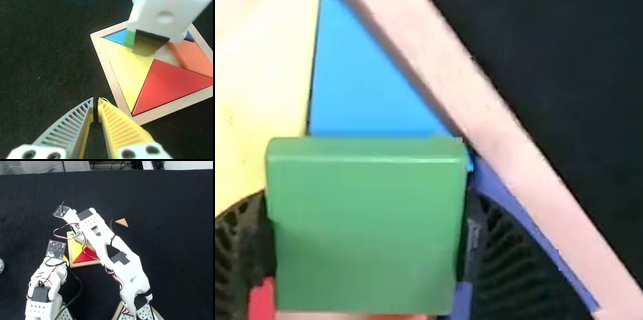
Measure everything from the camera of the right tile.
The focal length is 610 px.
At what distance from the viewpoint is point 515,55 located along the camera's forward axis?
134 millimetres

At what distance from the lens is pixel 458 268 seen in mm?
132

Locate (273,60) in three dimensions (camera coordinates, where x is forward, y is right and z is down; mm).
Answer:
(125, -33, -21)

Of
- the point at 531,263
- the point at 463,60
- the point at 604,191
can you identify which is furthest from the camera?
the point at 604,191

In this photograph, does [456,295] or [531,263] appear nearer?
[531,263]

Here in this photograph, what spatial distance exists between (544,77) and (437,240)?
43 millimetres

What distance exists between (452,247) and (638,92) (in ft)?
0.181

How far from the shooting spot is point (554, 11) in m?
0.132

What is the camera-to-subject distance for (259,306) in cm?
14.7

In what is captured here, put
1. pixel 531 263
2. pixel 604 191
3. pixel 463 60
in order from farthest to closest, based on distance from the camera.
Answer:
1. pixel 604 191
2. pixel 463 60
3. pixel 531 263

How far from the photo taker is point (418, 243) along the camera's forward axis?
13.0 cm

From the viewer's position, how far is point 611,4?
13.4 centimetres

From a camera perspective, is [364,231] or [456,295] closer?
[364,231]

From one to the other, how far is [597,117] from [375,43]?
0.178 ft

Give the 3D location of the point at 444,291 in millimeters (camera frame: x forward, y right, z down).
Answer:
(137, 3, 29)

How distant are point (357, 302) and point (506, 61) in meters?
0.062

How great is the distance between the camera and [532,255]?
0.113 m

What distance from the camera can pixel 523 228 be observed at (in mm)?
120

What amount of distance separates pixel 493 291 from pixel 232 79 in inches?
2.69

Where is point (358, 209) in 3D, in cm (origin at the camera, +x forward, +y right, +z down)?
(12.5, -1.4, 1.0)

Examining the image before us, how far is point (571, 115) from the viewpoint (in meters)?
0.143

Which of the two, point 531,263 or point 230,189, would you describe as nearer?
point 531,263
